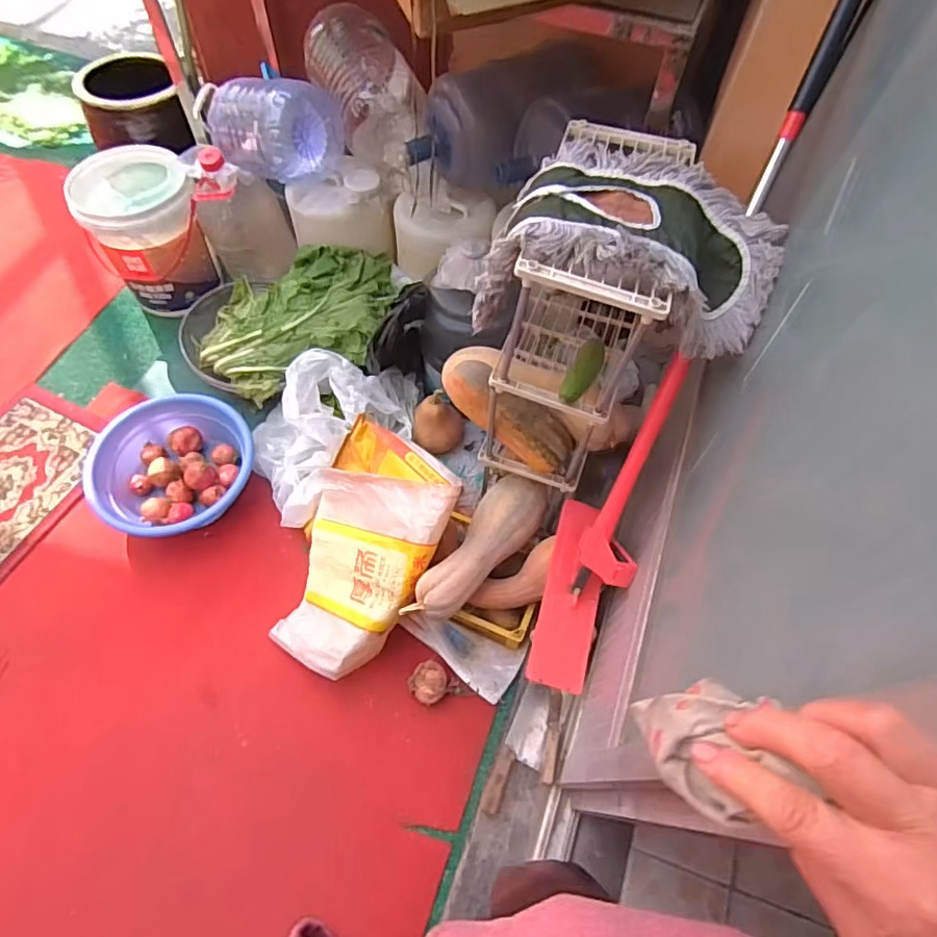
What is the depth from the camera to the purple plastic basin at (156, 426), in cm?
152.8
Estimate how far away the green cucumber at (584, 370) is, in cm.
104.5
